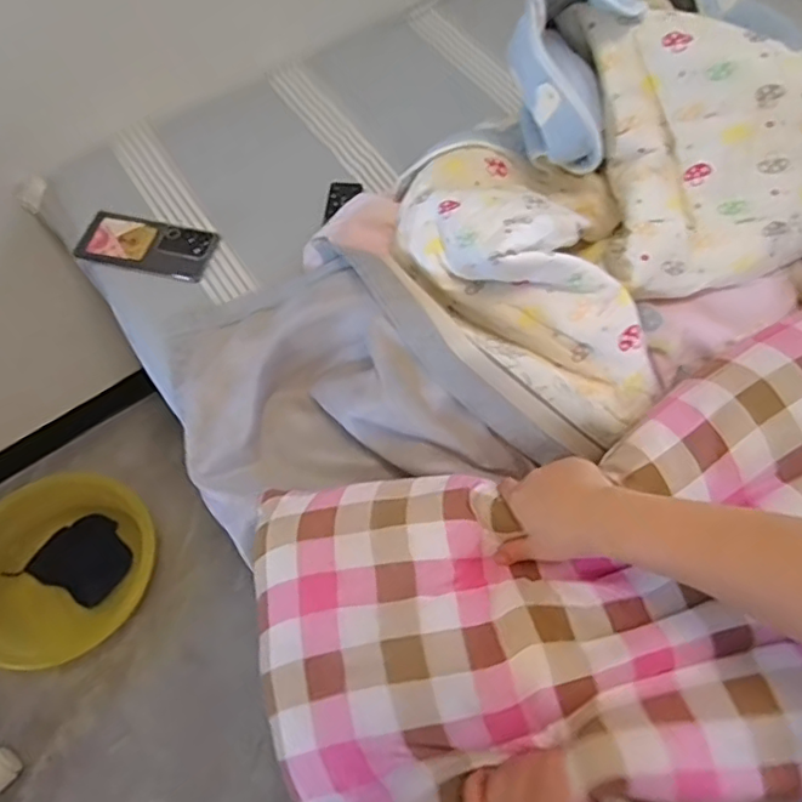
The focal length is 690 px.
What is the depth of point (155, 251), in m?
0.846
